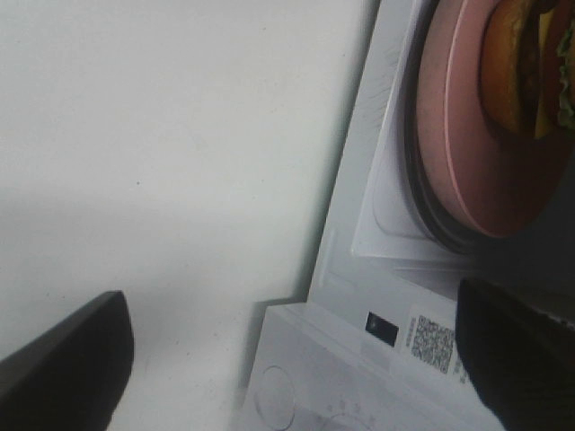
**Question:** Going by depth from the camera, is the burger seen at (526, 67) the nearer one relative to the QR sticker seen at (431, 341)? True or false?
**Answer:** false

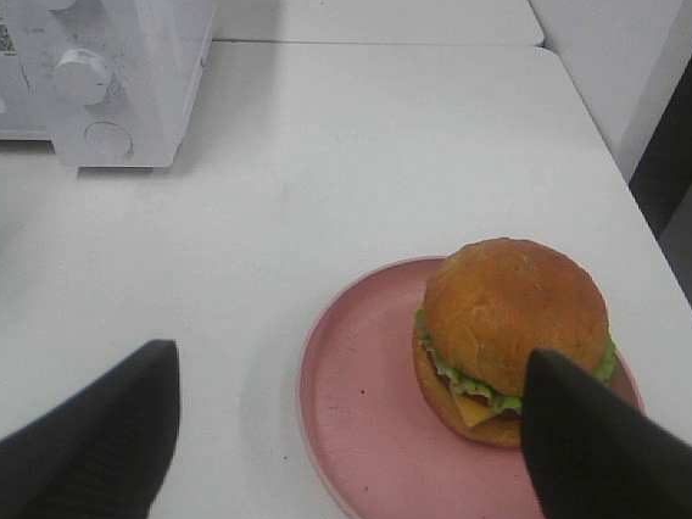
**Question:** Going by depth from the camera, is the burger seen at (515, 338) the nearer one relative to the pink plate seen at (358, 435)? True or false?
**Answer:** true

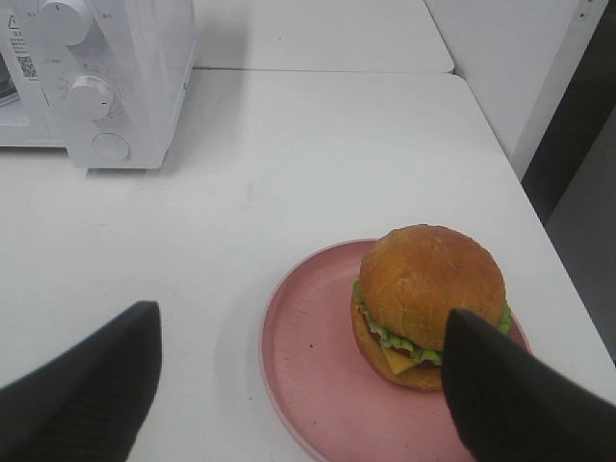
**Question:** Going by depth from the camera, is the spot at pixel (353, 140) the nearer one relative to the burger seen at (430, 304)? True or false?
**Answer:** false

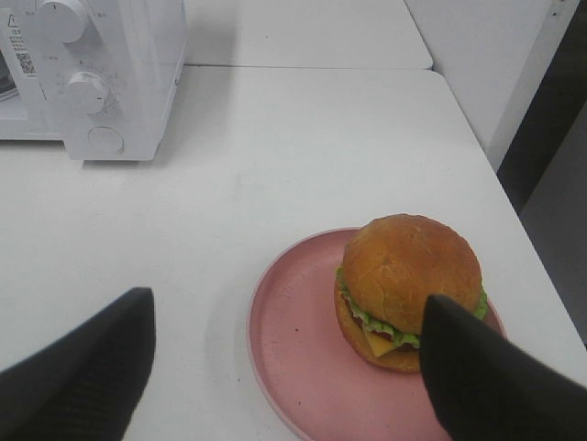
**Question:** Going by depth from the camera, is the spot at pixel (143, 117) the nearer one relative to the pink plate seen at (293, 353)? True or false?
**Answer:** false

